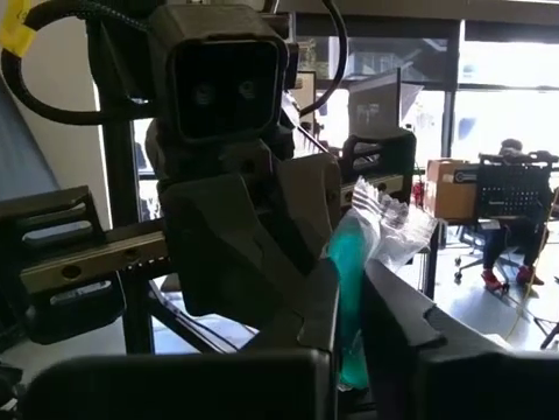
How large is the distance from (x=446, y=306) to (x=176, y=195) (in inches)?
119.82

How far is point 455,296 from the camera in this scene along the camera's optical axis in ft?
9.59

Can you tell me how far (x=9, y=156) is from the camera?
289.3 cm

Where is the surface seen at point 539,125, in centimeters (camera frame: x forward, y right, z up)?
(374.0, 277.3, 90.2)

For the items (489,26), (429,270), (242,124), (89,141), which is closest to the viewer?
(242,124)

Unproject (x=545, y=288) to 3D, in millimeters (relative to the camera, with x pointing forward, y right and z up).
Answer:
(2930, 2227, -660)

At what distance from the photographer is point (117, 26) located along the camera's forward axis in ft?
0.63

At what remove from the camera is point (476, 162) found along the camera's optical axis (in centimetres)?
219.3

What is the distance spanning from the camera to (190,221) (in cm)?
14.4

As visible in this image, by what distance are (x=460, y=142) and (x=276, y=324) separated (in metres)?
4.24

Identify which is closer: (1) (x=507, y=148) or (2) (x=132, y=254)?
(2) (x=132, y=254)

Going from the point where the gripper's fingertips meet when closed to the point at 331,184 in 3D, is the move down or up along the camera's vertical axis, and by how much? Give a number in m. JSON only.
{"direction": "up", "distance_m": 0.030}

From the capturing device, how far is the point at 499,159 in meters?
2.12

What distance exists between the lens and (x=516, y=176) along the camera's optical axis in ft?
7.03

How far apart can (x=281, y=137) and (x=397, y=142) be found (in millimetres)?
63

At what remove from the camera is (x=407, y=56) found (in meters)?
3.64

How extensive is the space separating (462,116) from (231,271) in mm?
4202

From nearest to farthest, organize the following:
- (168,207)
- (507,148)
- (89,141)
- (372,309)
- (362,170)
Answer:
(372,309)
(168,207)
(362,170)
(507,148)
(89,141)

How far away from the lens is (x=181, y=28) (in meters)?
0.15

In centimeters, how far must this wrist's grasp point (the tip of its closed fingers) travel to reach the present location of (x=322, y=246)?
3.5

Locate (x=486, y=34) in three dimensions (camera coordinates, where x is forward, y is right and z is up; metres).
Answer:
(3.582, 2.078, 1.766)

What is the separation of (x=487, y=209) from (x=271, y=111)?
2.40m

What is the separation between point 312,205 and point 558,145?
4.75 m

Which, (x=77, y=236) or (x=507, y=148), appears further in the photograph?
(x=507, y=148)

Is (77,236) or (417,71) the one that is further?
(417,71)

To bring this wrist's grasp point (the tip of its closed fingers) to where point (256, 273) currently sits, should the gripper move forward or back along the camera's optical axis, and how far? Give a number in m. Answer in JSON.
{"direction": "forward", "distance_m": 0.026}

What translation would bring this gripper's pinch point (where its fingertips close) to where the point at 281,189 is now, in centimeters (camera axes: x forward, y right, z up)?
(4.7, -2.1, 2.7)
